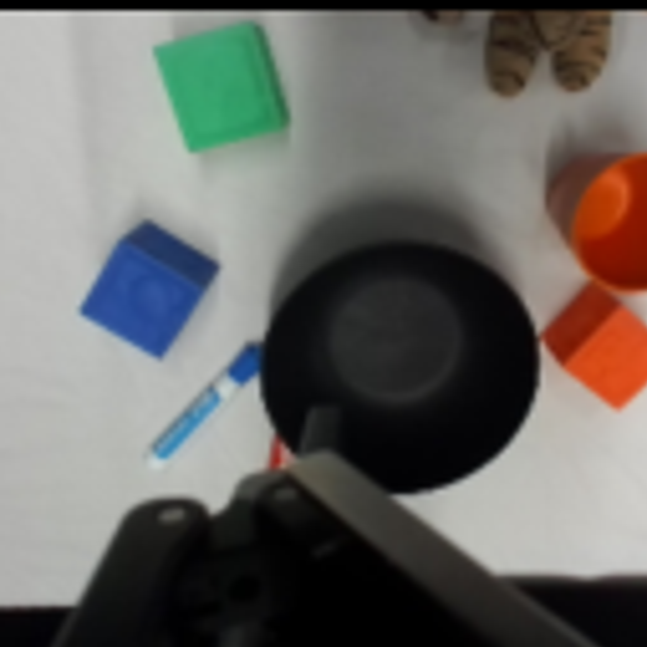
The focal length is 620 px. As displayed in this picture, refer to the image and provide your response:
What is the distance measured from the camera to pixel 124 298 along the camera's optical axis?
0.385 meters

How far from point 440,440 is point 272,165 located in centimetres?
21.9

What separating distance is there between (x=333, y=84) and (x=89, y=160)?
16.1cm

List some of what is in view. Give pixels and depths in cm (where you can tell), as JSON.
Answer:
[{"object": "cup", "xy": [639, 216], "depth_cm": 38.5}, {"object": "bowl", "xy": [405, 369], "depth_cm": 44.1}, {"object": "tiger", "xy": [527, 43]}]

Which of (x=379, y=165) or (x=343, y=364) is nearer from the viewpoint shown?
(x=379, y=165)

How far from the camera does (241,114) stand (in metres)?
0.347

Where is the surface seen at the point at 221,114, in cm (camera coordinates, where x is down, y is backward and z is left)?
(-11.4, -34.7, 5.5)

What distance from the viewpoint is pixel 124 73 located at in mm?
390

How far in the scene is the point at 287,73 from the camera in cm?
38.5

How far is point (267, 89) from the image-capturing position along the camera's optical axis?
342 millimetres

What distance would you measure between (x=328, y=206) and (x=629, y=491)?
33.1 centimetres

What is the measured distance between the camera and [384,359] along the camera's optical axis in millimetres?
439

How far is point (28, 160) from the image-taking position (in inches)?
16.13

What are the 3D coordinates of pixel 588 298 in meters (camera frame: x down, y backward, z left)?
(-0.018, -0.410, -0.183)

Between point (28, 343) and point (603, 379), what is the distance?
395mm

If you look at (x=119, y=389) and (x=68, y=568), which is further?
(x=68, y=568)

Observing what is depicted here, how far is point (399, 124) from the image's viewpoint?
0.392 meters

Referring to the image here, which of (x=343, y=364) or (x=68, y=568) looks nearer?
(x=343, y=364)
